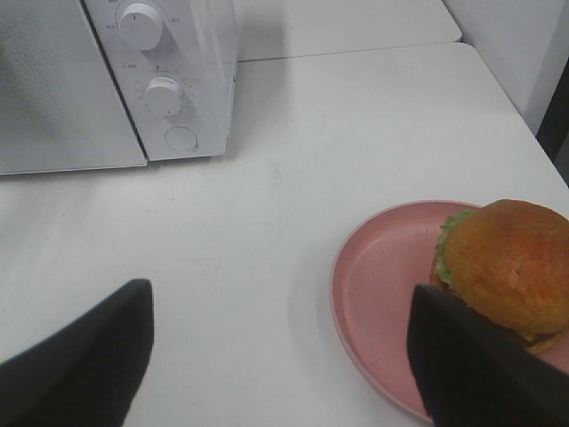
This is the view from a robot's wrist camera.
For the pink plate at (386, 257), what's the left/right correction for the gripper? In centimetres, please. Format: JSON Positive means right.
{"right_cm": 9.9}

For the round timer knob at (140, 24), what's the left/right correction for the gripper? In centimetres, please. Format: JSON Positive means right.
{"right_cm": -11.8}

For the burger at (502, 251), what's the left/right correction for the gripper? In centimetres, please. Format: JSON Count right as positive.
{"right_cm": 14.4}

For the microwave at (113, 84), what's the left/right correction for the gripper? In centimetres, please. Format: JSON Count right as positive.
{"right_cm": -16.4}

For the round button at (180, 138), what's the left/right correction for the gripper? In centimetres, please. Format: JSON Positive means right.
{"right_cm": -10.9}

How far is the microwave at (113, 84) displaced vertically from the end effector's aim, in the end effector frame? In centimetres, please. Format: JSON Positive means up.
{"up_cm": 1.8}

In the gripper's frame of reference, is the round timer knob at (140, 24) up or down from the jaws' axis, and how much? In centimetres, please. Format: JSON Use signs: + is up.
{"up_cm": 7.3}

